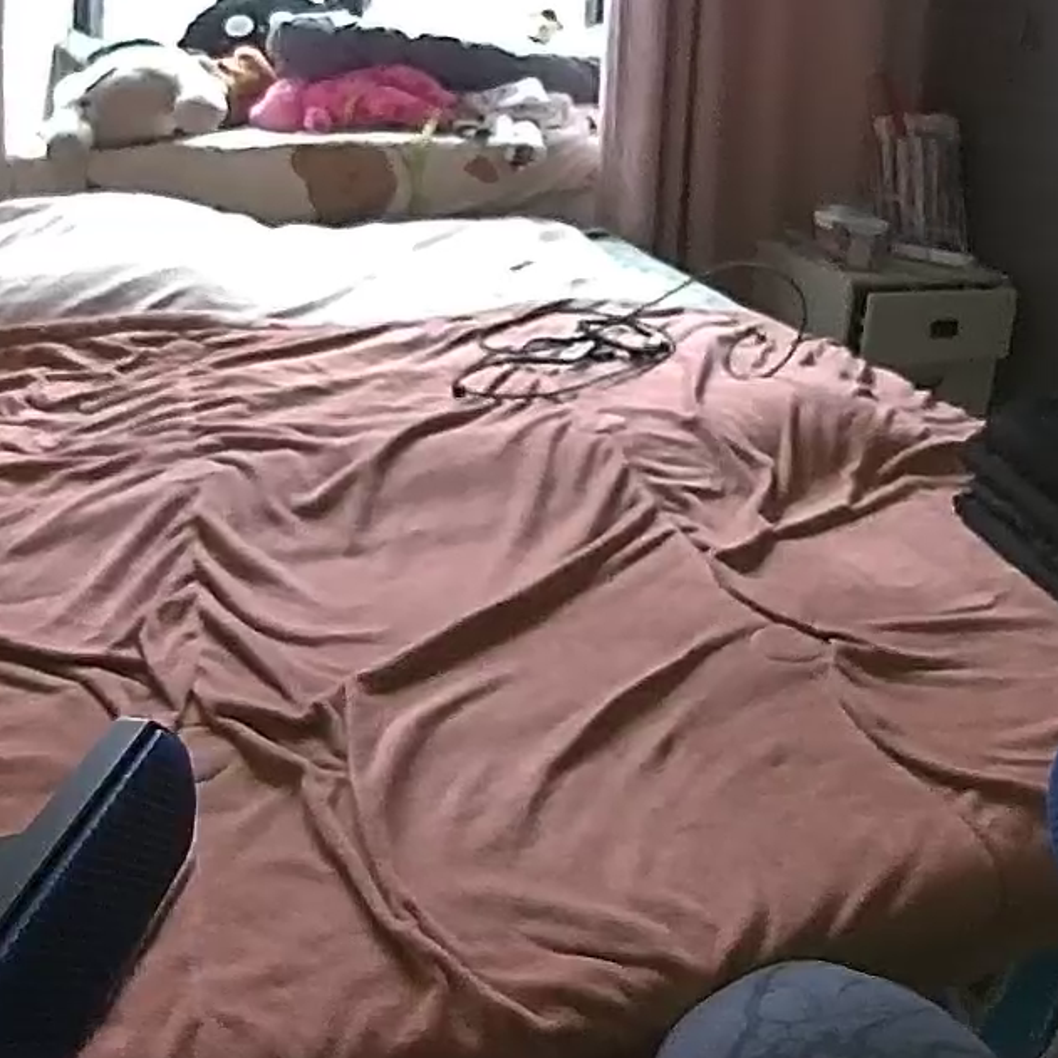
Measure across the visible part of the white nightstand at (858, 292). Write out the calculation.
Actual size ≈ 54.2 cm
Edge pixels: (758, 252), (1005, 351)
Apparent size = sqrt((1005 - 758)^2 + (351 - 252)^2) = 266 px
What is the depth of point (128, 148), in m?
1.75
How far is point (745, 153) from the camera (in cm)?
206.8
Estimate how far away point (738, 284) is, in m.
2.14
